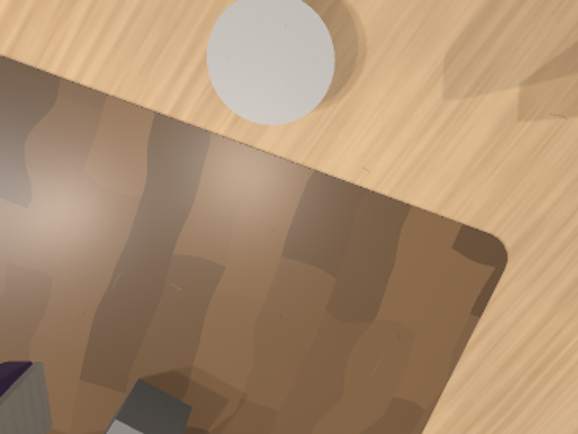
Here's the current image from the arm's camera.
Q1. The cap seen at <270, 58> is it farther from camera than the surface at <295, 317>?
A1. No

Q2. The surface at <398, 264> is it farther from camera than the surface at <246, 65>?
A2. Yes

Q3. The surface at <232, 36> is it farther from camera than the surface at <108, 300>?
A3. No

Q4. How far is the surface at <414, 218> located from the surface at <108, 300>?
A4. 5.4 inches

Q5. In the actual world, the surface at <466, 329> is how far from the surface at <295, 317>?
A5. 3.0 inches

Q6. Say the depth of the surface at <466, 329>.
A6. 9.0 inches

